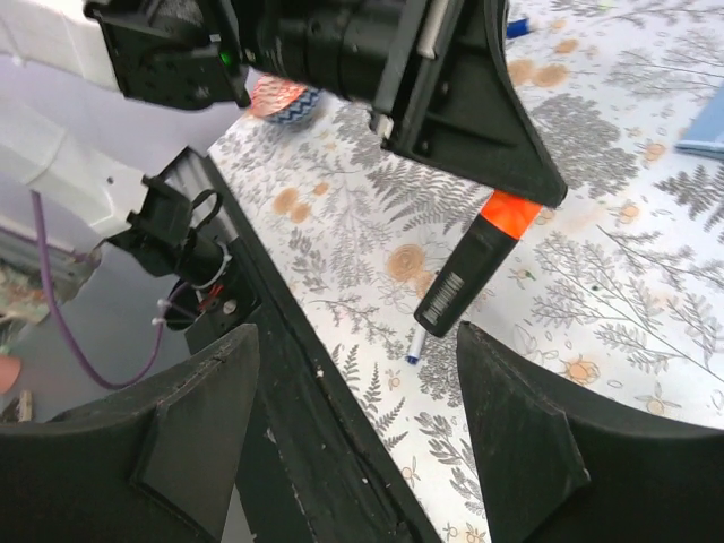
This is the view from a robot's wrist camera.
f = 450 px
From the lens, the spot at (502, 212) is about 236 mm away.
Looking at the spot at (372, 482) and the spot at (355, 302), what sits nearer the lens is the spot at (372, 482).
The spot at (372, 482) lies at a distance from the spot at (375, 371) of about 90 mm.
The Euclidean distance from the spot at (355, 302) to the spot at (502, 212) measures 228 mm.
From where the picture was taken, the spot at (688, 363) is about 281 mm away.
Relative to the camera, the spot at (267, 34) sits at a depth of 253 mm.
